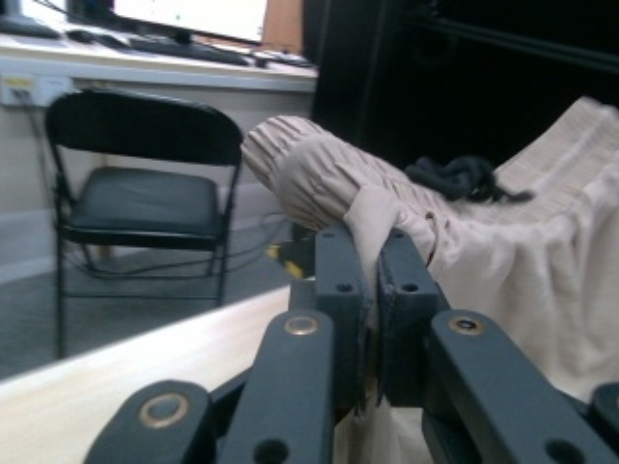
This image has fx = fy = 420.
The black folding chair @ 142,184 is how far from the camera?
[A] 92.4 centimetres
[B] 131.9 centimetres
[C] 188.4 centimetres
[B]

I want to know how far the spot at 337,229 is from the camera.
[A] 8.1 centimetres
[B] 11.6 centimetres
[B]

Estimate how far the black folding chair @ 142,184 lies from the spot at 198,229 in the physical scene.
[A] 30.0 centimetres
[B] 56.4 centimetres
[A]

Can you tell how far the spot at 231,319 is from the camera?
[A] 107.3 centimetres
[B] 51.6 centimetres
[B]

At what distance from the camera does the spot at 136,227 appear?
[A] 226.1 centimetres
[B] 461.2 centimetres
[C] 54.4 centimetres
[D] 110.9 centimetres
[D]

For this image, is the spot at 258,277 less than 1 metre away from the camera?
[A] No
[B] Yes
[A]

